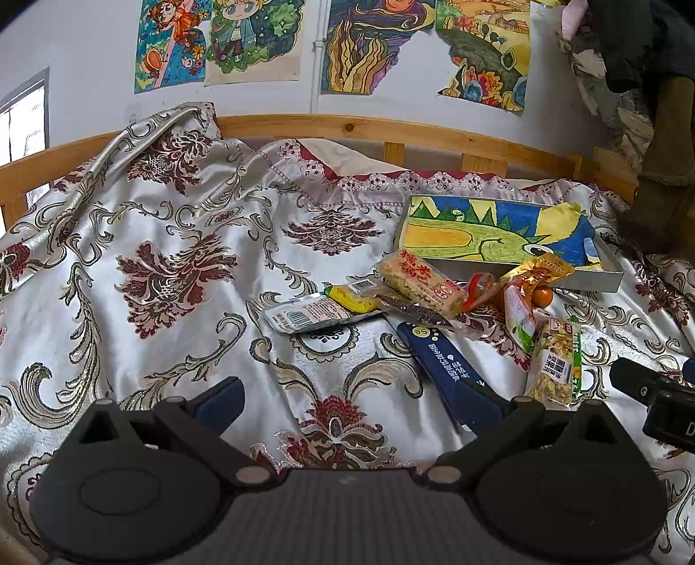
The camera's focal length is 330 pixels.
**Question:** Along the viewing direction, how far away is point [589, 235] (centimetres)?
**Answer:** 45.7 centimetres

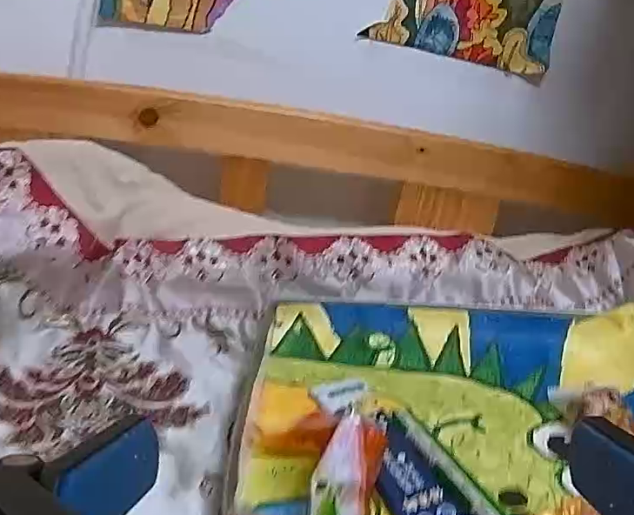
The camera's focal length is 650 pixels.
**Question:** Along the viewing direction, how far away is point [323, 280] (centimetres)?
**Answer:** 57.9 centimetres

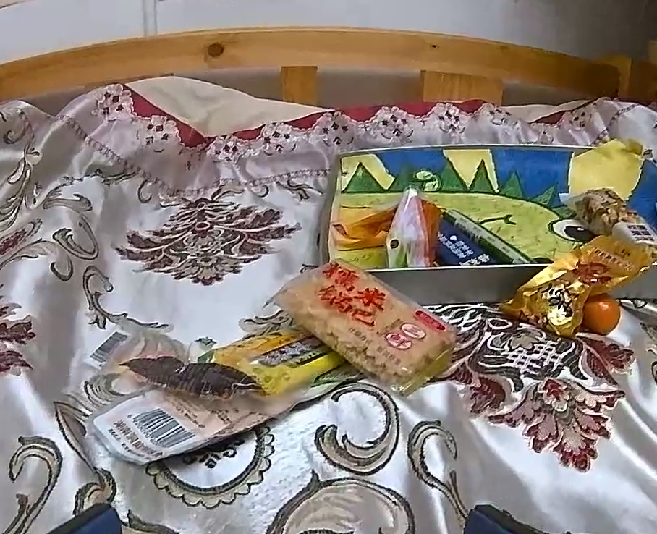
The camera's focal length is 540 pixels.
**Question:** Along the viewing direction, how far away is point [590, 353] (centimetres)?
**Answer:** 29.7 centimetres

